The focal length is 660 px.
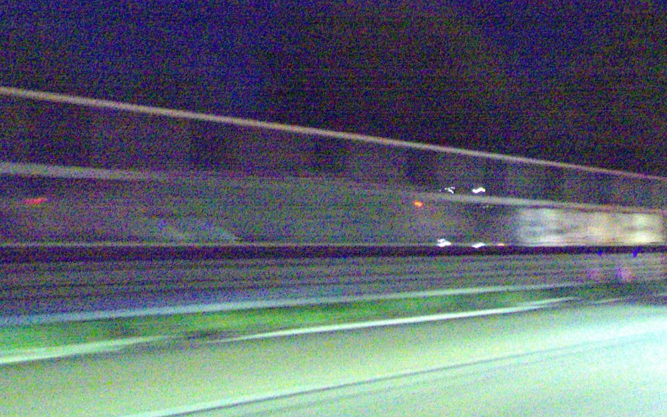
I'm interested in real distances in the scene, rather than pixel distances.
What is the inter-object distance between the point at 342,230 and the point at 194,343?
4.97 m

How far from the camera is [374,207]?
1409 centimetres

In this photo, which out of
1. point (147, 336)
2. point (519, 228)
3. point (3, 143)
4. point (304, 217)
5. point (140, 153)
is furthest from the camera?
point (519, 228)

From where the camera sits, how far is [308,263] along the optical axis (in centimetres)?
1113

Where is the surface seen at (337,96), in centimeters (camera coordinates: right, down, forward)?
(16, -307, 1913)

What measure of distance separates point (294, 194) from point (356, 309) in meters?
2.59

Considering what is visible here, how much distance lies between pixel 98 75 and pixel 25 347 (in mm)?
4649

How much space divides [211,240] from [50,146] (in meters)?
3.07

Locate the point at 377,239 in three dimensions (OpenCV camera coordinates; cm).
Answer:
(98, 65, 1409)

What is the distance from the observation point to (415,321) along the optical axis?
1147 centimetres

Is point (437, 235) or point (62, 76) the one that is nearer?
point (62, 76)

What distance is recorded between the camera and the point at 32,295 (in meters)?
8.71

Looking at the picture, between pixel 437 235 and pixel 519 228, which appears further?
pixel 519 228

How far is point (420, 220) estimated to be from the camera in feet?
48.7

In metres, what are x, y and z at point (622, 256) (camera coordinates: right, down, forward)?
(7.48, 1.20, 16.31)

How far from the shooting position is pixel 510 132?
893 inches

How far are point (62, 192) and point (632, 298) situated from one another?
12843 mm

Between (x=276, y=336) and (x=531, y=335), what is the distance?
386 cm

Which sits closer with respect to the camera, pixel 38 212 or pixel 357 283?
pixel 38 212

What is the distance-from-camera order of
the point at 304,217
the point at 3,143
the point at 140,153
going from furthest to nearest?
the point at 304,217, the point at 140,153, the point at 3,143

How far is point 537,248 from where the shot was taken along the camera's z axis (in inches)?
674

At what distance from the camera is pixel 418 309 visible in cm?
1233

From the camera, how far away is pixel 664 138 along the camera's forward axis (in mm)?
24633
